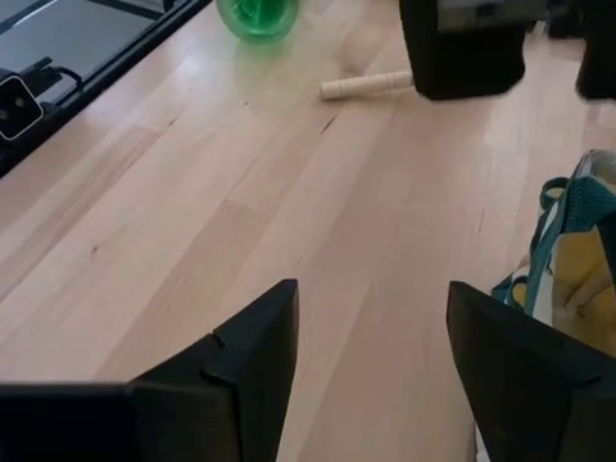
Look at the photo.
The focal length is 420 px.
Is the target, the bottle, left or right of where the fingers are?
Left.
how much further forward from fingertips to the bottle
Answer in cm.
Still 41.0cm.
